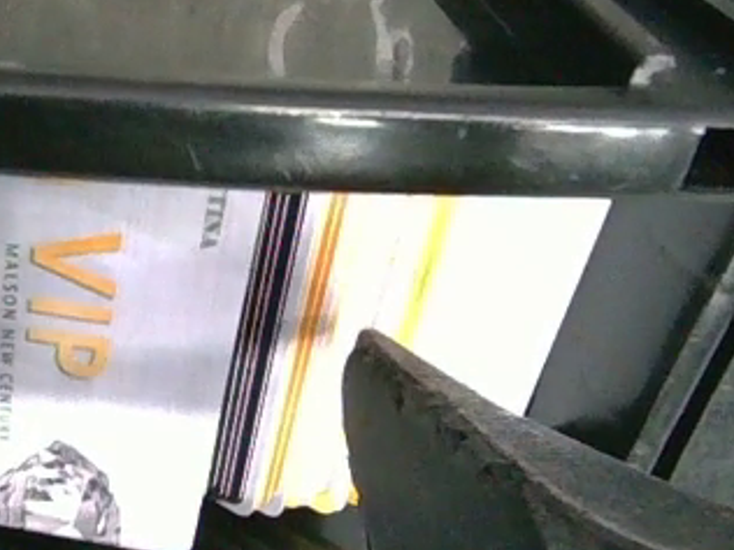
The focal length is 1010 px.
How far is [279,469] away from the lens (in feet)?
0.57

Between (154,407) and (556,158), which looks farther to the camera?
(154,407)

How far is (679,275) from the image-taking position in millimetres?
165

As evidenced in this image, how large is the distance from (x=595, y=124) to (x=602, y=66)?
0.02 metres

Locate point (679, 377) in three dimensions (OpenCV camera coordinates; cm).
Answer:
(4.7, 1.6, 17.4)

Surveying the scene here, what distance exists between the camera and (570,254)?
0.528 feet

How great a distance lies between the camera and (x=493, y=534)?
0.10m

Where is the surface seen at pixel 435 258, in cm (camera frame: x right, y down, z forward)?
(0.9, -0.2, 15.2)

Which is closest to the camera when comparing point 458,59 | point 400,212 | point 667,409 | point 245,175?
point 245,175

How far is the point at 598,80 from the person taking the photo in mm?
110

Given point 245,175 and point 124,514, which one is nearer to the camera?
point 245,175

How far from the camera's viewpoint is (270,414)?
0.16 meters

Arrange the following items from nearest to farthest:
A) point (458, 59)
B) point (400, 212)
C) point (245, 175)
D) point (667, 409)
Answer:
point (245, 175) < point (458, 59) < point (400, 212) < point (667, 409)

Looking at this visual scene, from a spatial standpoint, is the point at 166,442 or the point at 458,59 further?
the point at 166,442

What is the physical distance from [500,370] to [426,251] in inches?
1.19

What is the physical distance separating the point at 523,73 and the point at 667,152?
2.2 centimetres

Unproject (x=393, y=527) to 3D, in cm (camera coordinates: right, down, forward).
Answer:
(0.3, 3.0, 12.7)

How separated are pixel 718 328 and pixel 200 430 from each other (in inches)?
3.13

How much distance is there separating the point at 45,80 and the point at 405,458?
64 millimetres

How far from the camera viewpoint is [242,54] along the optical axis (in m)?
0.11

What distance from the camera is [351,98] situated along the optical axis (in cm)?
8.9

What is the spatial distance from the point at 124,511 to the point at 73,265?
1.95 inches

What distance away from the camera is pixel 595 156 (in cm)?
9.7
